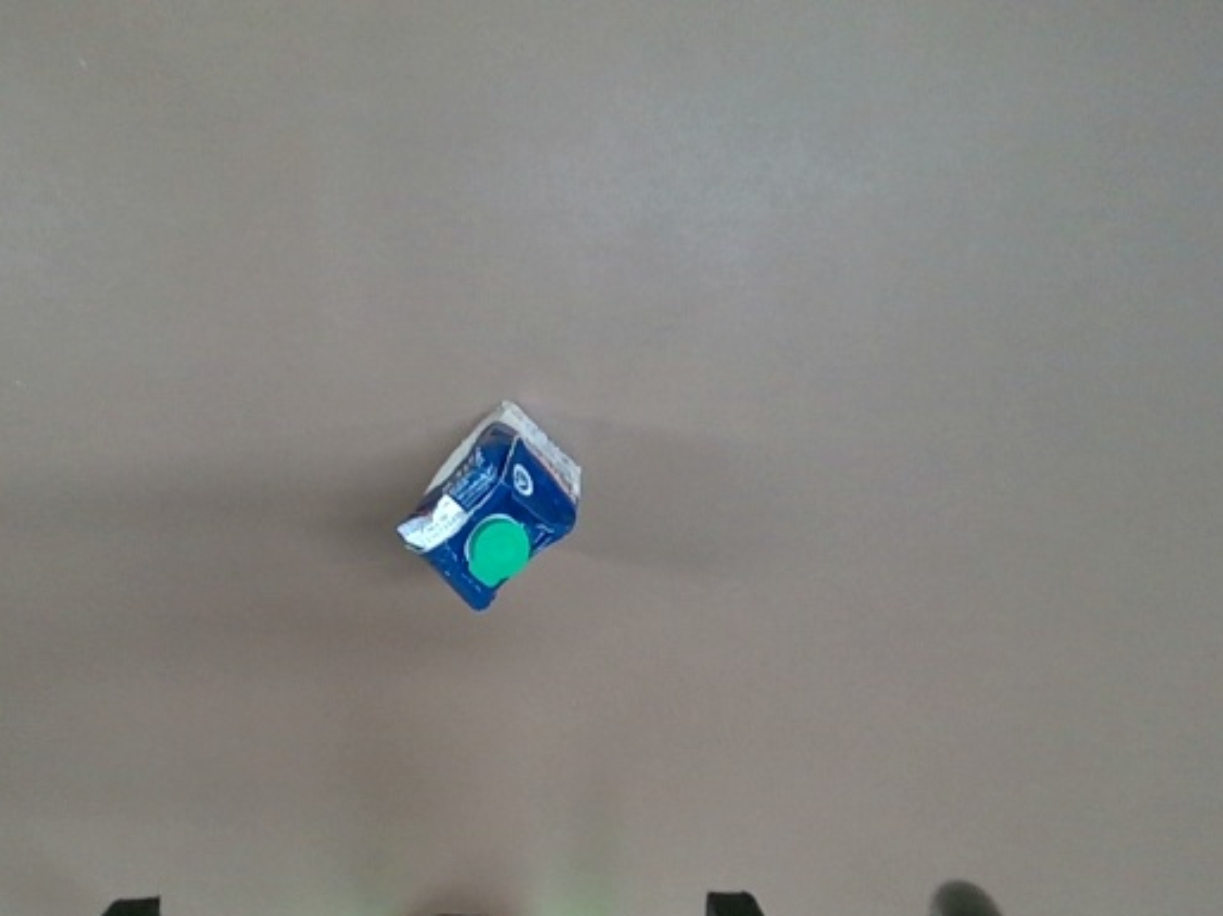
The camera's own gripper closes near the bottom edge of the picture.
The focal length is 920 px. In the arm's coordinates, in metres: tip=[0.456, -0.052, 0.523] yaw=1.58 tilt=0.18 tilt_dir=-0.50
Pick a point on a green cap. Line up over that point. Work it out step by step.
Green cap: at (498, 548)
Going straight down, the gripper lands at: (523, 516)
Offset right in the picture ≈ -0.013 m
Offset up in the picture ≈ -0.016 m
Picture right, in the arm's axes = (cos(yaw), sin(yaw)) = (cos(1.58), sin(1.58)) = (-0.009, 1.000)
Picture up, in the arm's axes = (-sin(yaw), cos(yaw)) = (-1.000, -0.009)
Move = offset right · picture right + offset up · picture up = -0.013 · (-0.009, 1.000) + (-0.016) · (-1.000, -0.009) = (0.016, -0.013) m
Goal = tip + move = (0.456, -0.052) + (0.016, -0.013) = (0.472, -0.065) m
Distance to move = √(0.016² + (-0.013)²) = 0.021 m
Already lined up (within 0.02 m)? 0.021 ≥ 0.02, so no
